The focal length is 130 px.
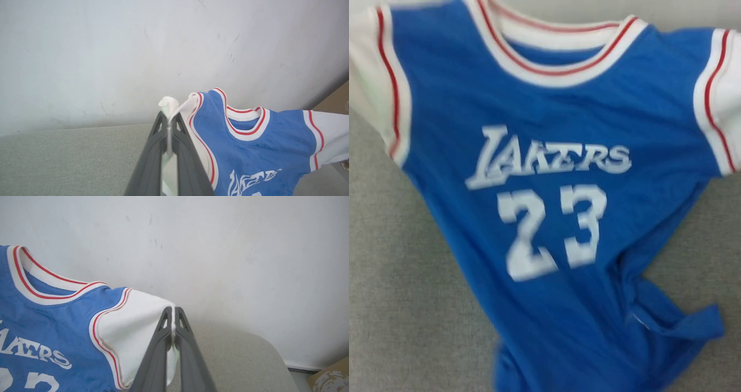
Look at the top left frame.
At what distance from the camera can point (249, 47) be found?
0.420m

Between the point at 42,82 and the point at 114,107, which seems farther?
the point at 114,107

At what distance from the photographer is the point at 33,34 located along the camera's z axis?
0.281 meters

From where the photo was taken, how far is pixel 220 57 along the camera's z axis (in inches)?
16.57

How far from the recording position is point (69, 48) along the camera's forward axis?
0.316m

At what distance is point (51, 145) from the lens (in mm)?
309

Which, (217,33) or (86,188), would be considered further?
(217,33)

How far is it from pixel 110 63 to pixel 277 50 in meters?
0.538

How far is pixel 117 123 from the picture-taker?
52.2cm

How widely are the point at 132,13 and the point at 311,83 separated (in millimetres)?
851

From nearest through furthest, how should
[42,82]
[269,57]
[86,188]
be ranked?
[86,188], [42,82], [269,57]

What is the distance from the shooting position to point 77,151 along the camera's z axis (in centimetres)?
31.2

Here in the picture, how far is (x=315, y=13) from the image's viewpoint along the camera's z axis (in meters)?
0.389

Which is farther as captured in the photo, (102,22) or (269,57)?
(269,57)

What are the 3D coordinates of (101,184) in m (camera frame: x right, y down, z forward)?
(-0.143, 0.182, 0.265)

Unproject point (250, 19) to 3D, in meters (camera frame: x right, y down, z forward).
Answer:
(0.213, -0.206, 0.362)

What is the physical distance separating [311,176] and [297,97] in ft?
1.433

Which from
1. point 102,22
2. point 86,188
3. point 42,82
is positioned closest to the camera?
point 86,188

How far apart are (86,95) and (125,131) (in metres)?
0.167

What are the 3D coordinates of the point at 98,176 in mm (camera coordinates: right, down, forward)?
(-155, 172, 276)

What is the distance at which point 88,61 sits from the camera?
346 millimetres

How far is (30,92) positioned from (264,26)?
703mm

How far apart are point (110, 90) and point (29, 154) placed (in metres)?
0.236
